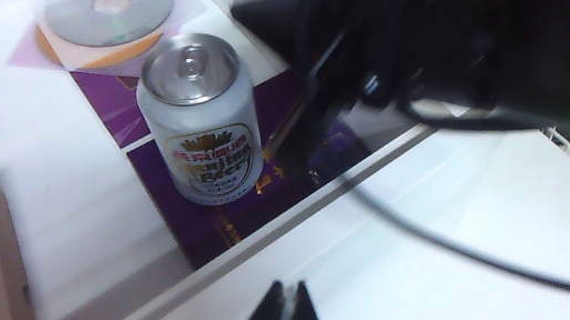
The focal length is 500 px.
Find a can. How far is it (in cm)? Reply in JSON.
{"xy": [196, 98], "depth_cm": 28.5}
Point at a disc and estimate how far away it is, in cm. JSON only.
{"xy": [109, 6], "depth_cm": 50.6}
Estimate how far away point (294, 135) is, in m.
0.22
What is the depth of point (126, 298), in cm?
34.9
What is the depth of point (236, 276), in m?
0.26
